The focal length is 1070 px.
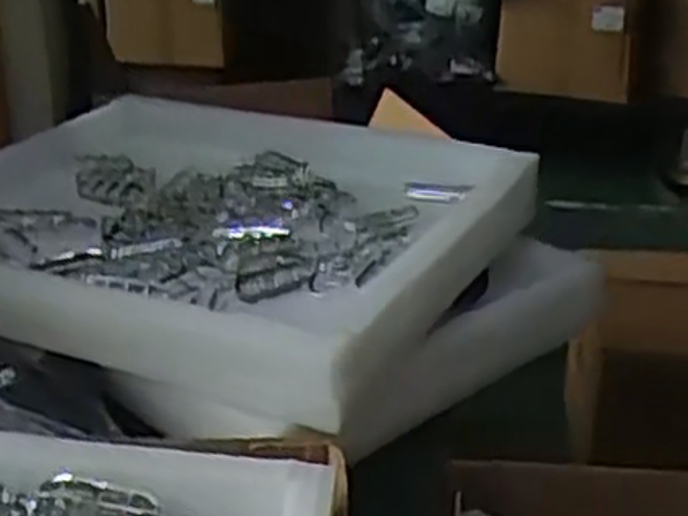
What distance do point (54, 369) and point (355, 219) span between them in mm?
200

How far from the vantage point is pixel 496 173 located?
69.5cm

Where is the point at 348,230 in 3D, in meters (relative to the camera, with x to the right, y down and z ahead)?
(0.003, -0.017, 0.648)

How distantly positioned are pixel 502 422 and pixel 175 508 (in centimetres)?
103.2

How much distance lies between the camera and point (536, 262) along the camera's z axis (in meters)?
0.704

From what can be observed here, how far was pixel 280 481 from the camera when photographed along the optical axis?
0.465m

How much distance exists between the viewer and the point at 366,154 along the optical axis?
722mm

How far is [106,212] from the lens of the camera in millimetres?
691

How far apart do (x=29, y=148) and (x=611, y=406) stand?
95.6 cm

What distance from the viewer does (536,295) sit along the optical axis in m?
0.649

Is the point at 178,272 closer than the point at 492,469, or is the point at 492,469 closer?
the point at 178,272

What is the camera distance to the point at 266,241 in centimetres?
63.1

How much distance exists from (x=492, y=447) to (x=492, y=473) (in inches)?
13.40

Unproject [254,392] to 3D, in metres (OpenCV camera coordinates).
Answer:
(-0.044, 0.066, 0.529)

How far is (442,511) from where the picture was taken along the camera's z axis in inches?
46.15

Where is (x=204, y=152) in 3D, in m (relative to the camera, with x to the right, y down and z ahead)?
(-0.102, -0.077, 0.794)

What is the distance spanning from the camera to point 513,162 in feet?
2.279

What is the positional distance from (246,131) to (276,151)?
29mm

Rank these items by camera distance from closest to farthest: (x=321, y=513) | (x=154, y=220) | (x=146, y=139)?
1. (x=321, y=513)
2. (x=154, y=220)
3. (x=146, y=139)

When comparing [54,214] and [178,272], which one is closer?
[178,272]

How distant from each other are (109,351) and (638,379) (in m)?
1.042

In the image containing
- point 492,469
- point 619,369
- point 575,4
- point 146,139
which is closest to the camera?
point 146,139
